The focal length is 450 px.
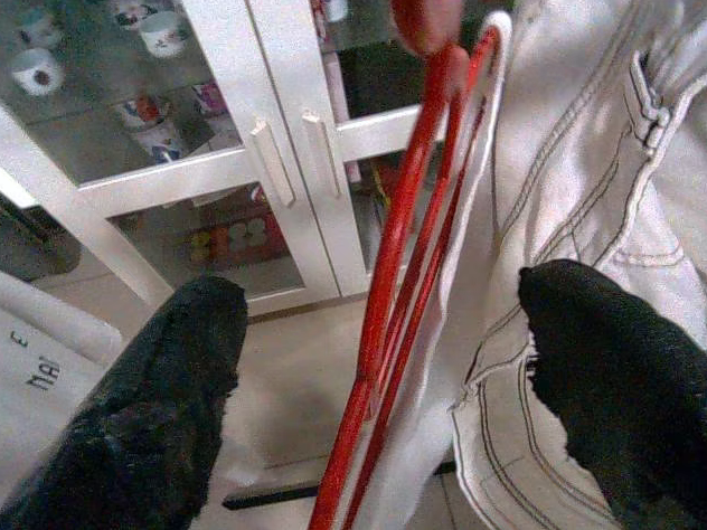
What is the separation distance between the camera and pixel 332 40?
556 mm

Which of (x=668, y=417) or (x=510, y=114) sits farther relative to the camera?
(x=510, y=114)

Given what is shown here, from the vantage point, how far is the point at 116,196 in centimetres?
66.6

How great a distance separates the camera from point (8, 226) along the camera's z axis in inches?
37.62

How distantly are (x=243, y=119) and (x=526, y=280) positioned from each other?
1.732ft

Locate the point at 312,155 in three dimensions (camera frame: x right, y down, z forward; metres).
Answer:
(-0.056, -0.151, 0.623)

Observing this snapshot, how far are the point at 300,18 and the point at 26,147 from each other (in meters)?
0.39

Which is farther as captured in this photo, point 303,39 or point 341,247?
point 341,247

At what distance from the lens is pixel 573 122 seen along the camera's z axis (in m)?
0.19

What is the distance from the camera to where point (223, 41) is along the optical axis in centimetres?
47.9

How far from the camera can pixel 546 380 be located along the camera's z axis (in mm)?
92

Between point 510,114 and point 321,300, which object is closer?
point 510,114

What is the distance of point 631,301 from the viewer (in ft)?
0.25

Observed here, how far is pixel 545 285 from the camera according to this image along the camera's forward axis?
0.09 m

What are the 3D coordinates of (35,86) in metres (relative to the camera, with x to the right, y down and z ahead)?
(-0.411, -0.230, 0.575)

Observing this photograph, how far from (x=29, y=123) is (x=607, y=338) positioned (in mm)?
704

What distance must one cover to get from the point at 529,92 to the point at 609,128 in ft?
0.12
